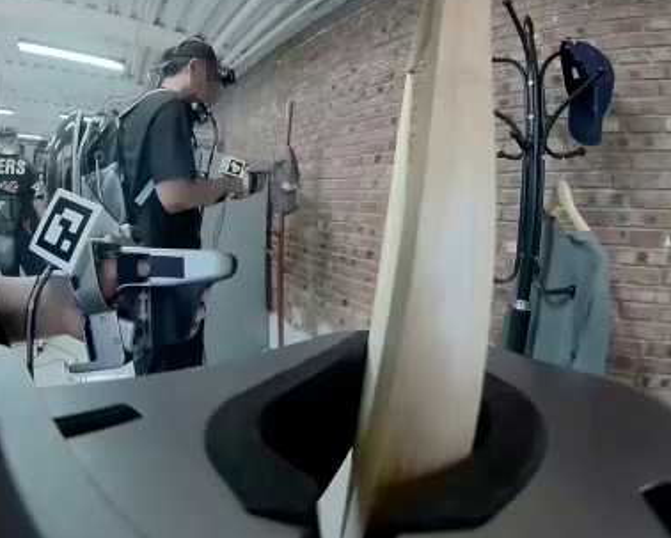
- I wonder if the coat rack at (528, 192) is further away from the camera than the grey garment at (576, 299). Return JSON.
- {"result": true}
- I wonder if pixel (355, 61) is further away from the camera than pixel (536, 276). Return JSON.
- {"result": true}
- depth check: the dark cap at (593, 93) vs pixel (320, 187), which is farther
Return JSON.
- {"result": "pixel (320, 187)"}
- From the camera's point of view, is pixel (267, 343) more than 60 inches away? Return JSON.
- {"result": true}
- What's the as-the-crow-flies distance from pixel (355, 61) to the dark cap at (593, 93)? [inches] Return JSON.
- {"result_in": 48.5}
